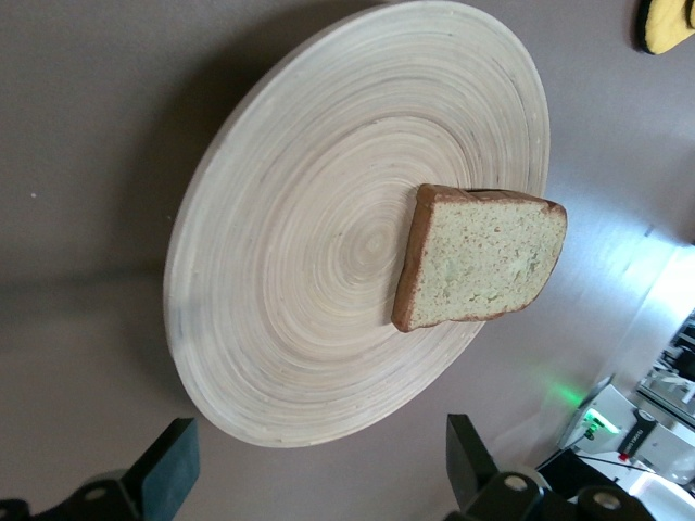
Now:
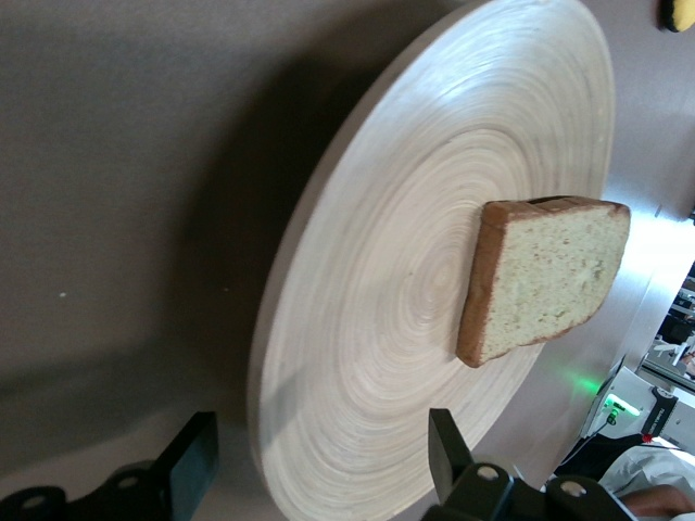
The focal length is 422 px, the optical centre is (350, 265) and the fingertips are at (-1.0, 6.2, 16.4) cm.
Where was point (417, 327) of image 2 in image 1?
[349, 285]
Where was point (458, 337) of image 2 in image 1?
[394, 304]
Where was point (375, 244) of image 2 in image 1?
[300, 200]
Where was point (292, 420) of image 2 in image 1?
[208, 329]
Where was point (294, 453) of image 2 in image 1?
[210, 358]
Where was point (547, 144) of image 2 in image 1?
[484, 140]
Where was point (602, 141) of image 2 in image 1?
[539, 143]
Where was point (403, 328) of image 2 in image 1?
[333, 283]
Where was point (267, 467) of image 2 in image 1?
[178, 358]
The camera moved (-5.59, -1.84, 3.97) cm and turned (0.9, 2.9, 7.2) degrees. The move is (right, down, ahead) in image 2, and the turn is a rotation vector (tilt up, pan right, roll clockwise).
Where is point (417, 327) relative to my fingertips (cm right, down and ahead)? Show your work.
Match in image 1: (349, 285)
Lens distortion: small
Without the rotation = (349, 285) rotated by (-0.9, -2.9, -7.2) degrees = (331, 293)
Parallax in x = 331 - 417 = -86 px
Pixels from centre = 331 - 350 = -19 px
Depth = (focal length * move right - pixels from centre * move ahead) / parallax = (422 * (-5.59) - (-19) * 3.97) / (-86) = (-2358.98 - (-75.43)) / (-86) = -2283.55 / (-86) = 26.6 cm
Right of the camera = (x - centre x) * depth / focal length = (417 - 350) * 26.6 / 422 = 4.2 cm
Down from the camera = (y - centre y) * depth / focal length = (327 - 265) * 26.6 / 422 = 3.9 cm
From the fingertips = (right, down, depth) - fingertips = (4.2, 3.9, 26.6) - (-1.0, 6.2, 16.4) = (5.2, -2.3, 10.2) cm
Between the fingers? no
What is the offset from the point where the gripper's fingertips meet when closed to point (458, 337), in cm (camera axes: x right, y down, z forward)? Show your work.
Match in image 1: (394, 304)
Lens distortion: small
Without the rotation = (394, 304) rotated by (-0.9, -2.9, -7.2) degrees = (378, 306)
Parallax in x = 378 - 458 = -80 px
Pixels from centre = 378 - 350 = 28 px
Depth = (focal length * move right - pixels from centre * move ahead) / parallax = (422 * (-5.59) - 28 * 3.97) / (-80) = (-2358.98 - 111.16) / (-80) = -2470.14 / (-80) = 30.9 cm
Right of the camera = (x - centre x) * depth / focal length = (458 - 350) * 30.9 / 422 = 7.9 cm
Down from the camera = (y - centre y) * depth / focal length = (337 - 265) * 30.9 / 422 = 5.3 cm
From the fingertips = (right, down, depth) - fingertips = (7.9, 5.3, 30.9) - (-1.0, 6.2, 16.4) = (8.9, -0.9, 14.5) cm
Between the fingers? no
